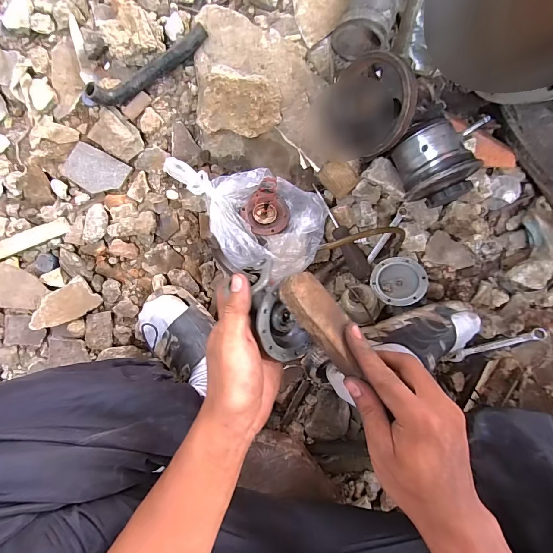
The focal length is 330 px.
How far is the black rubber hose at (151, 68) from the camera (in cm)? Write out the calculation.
Opposite edges: (83, 102), (207, 35)
Real span across the line of sight ≈ 22.2 cm
Span in the image = √((207 − 83)² + (102 − 35)²) = 141 px
Distance = focal length × real span / span in the image = 330 × 22.2 / 141 = 52.0 cm
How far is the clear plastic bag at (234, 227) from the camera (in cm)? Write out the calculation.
Opposite edges: (163, 165), (321, 244)
Real span across the line of sight ≈ 28.1 cm
Span in the image = √((321 − 163)² + (244 − 165)²) = 177 px
Distance = focal length × real span / span in the image = 330 × 28.1 / 177 = 52.4 cm
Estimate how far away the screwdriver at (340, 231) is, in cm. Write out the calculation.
Opposite edges: (313, 184), (367, 279)
Real span across the line of sight ≈ 17.5 cm
Span in the image = √((367 − 313)² + (279 − 184)²) = 109 px
Distance = focal length × real span / span in the image = 330 × 17.5 / 109 = 53.0 cm
